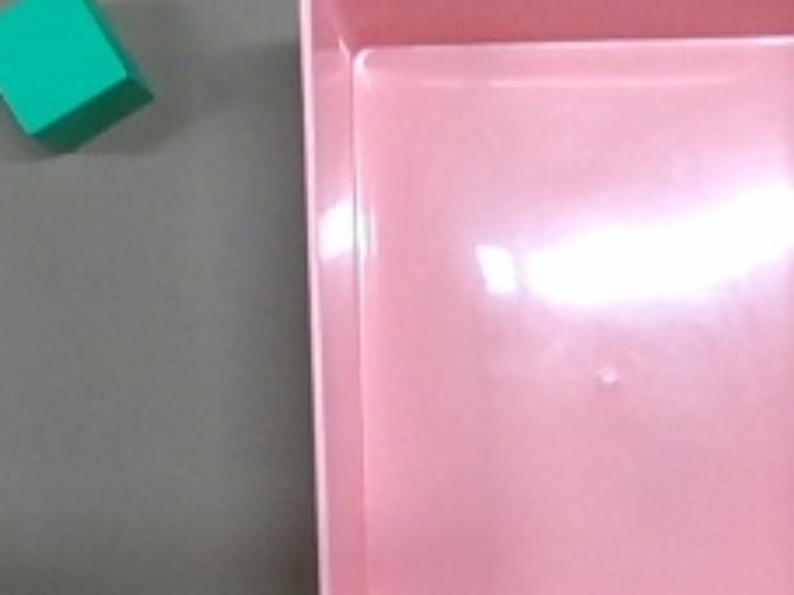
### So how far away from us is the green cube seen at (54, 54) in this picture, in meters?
0.543 m or so.

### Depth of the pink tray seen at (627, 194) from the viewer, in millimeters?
Its depth is about 598 mm.

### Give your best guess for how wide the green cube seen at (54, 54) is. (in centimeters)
Around 5.3 cm, I'd say.

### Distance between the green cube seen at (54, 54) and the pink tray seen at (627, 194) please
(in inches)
The distance is about 9.7 in.

